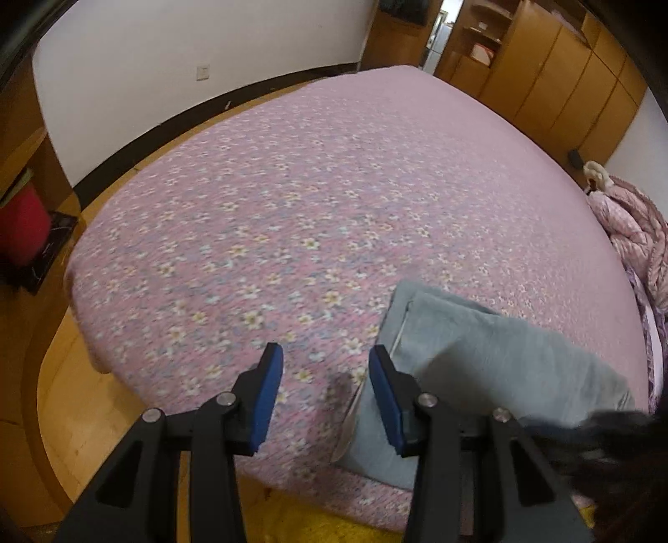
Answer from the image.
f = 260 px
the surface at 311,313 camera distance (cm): 15
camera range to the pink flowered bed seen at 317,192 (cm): 20
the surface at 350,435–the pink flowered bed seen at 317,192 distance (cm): 18
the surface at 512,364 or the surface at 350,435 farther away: surface at 512,364
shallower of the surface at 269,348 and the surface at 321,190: surface at 269,348
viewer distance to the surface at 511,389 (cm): 15
